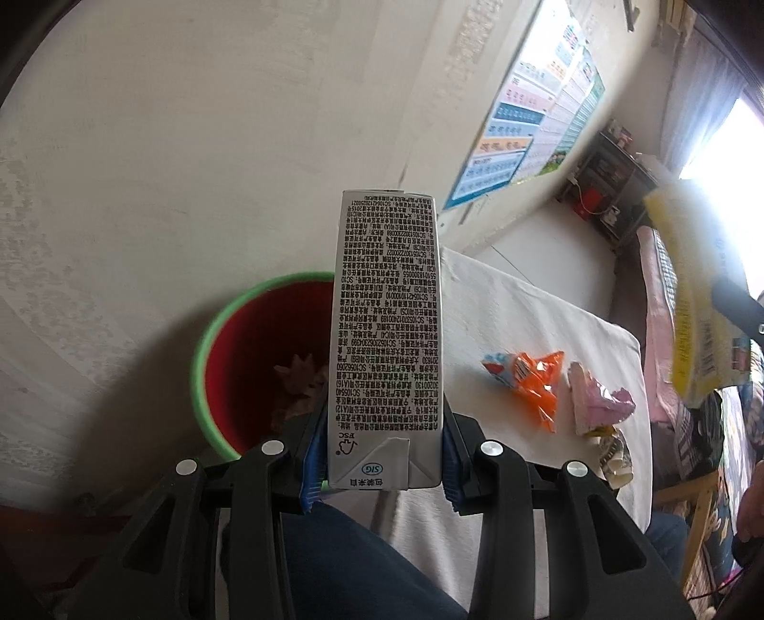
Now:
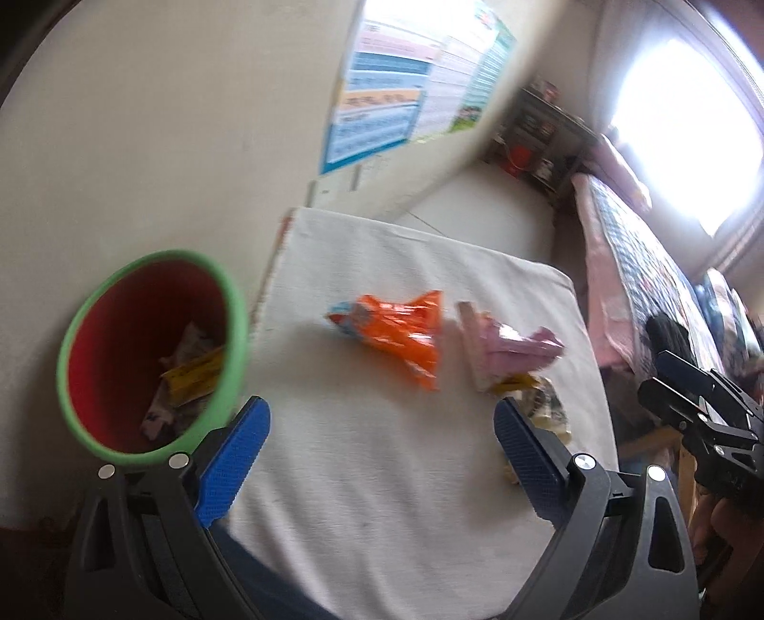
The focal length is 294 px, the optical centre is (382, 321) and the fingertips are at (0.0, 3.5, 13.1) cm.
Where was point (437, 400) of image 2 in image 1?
[550, 439]
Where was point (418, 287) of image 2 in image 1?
[540, 342]
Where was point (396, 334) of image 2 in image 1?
[538, 387]
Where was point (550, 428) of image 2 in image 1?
[620, 468]
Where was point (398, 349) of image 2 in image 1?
[536, 398]
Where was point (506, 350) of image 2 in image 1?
[603, 406]
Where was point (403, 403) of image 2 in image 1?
[528, 439]
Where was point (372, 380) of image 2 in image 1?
[510, 419]
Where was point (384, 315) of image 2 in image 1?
[534, 371]
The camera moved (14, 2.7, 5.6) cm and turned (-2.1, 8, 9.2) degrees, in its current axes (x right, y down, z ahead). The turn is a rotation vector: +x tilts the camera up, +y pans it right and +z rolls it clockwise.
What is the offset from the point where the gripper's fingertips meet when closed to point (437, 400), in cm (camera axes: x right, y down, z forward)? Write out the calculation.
In image 1: (550, 439)
Lens distortion: too large to triangulate
Depth ≈ 30.4 cm
Right of the camera ≈ 5.9 cm
Down from the camera ≈ 8.6 cm
From the fingertips = (right, down, depth) - fingertips = (5.9, 8.6, 30.4) - (0.0, 3.5, 13.1) = (5.9, 5.1, 17.3) cm
Between the fingers? no
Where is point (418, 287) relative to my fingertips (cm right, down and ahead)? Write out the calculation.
In image 1: (540, 342)
Lens distortion: too large to triangulate
Depth ≈ 38.4 cm
Right of the camera = (x - centre x) * depth / focal length = (418 - 382) * 38.4 / 294 = 4.7 cm
Down from the camera = (y - centre y) * depth / focal length = (287 - 321) * 38.4 / 294 = -4.4 cm
From the fingertips = (right, down, depth) - fingertips = (4.7, -4.4, 38.4) - (0.0, 3.5, 13.1) = (4.7, -7.9, 25.3) cm
Between the fingers? no
